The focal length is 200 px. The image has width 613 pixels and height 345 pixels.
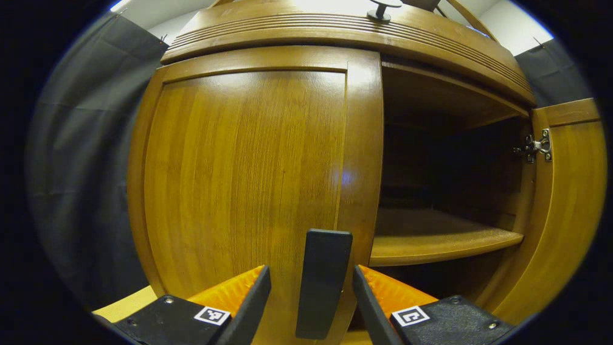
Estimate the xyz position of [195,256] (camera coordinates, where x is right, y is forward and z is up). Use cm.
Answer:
(-11.2, 15.4, -9.4)

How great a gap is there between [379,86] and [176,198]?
21.7 centimetres

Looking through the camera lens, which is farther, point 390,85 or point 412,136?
point 412,136

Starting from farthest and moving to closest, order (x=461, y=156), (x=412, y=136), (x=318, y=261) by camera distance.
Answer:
(x=412, y=136)
(x=461, y=156)
(x=318, y=261)

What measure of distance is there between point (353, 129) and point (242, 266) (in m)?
0.17

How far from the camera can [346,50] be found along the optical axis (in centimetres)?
14.5

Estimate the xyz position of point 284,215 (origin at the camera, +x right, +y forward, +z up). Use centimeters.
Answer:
(-1.8, 14.9, -3.8)

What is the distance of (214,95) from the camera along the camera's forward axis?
0.15 m

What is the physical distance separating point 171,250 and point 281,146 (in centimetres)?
17.4

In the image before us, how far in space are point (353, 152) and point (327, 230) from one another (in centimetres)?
7.0

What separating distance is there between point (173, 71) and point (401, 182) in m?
0.52

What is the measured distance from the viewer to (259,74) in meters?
0.15

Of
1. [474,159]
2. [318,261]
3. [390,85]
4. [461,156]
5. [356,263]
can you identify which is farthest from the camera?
[461,156]

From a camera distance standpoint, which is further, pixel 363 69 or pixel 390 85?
pixel 390 85

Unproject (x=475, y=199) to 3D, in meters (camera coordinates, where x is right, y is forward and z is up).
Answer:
(0.326, 0.267, -0.060)

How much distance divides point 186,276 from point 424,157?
1.828 ft

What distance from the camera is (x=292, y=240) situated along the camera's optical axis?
0.15 metres

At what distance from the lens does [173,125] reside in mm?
155

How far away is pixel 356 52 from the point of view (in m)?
0.14

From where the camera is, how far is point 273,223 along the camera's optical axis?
149 millimetres

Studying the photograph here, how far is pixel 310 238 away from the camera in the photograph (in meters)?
0.11

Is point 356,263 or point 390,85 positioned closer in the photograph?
point 356,263

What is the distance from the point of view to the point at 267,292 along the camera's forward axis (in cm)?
12.2
